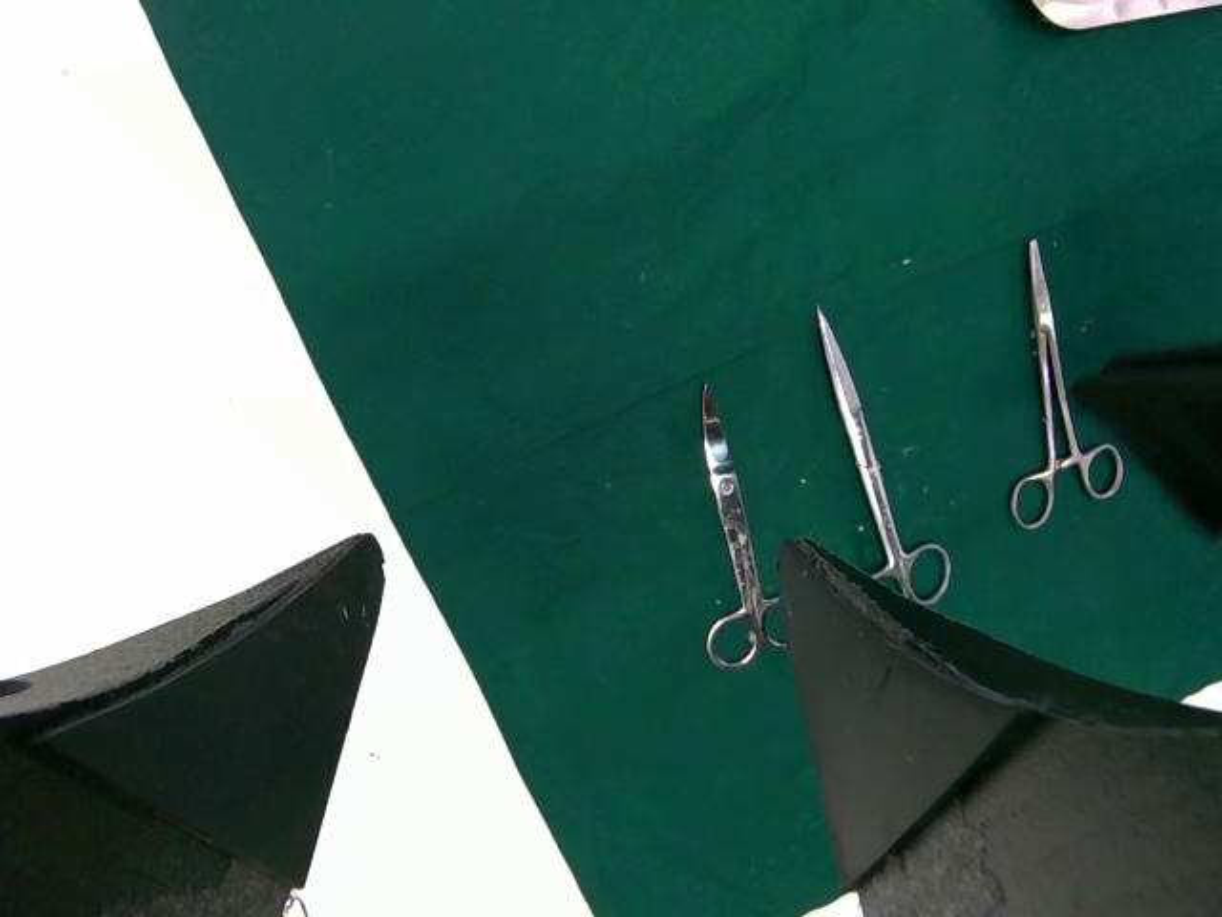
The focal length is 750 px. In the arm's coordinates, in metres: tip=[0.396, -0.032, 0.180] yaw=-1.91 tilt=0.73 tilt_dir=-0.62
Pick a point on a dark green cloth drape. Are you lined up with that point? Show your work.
Dark green cloth drape: pixel (537, 218)
Where the gripper would land if lowered straight down: (505, 437)
Error right in the image ≈ 0.014 m
Error up in the image ≈ 0.083 m
Image right, in the arm's axes = (cos(yaw), sin(yaw)) = (cos(-1.91), sin(-1.91)) = (-0.333, -0.943)
Image up, in the arm's axes = (-sin(yaw), cos(yaw)) = (0.943, -0.333)
Move = error right × image right + error up × image up = 0.014 × (-0.333, -0.943) + 0.083 × (0.943, -0.333) = (0.074, -0.041) m
Target = tip + move = (0.396, -0.032) + (0.074, -0.041) = (0.470, -0.073) m
Length of the move = √(0.074² + (-0.041)²) = 0.085 m
Lined up (within 0.02 m)? 0.085 ≥ 0.02, so no
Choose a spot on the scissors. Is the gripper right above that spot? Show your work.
Scissors: pixel (1079, 459)
Where the gripper would land if lowered straight down: (505, 437)
Error right in the image ≈ 0.282 m
Error up in the image ≈ -0.019 m
Image right, in the arm's axes = (cos(yaw), sin(yaw)) = (cos(-1.91), sin(-1.91)) = (-0.333, -0.943)
Image up, in the arm's axes = (-sin(yaw), cos(yaw)) = (0.943, -0.333)
Move = error right × image right + error up × image up = 0.282 × (-0.333, -0.943) + (-0.019) × (0.943, -0.333) = (-0.112, -0.260) m
Target = tip + move = (0.396, -0.032) + (-0.112, -0.260) = (0.284, -0.292) m
Length of the move = √((-0.112)² + (-0.260)²) = 0.283 m
Lined up (within 0.02 m)? 0.283 ≥ 0.02, so no
